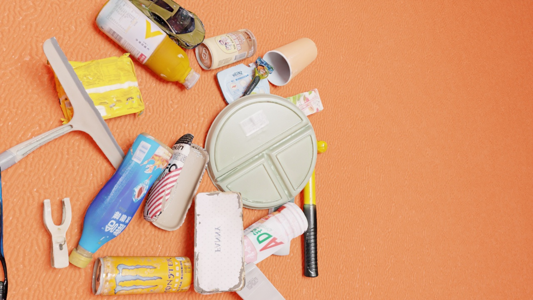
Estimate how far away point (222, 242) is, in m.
0.628
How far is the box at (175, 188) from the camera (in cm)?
65.6
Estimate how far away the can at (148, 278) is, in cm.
60.7
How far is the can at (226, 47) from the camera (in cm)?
75.7
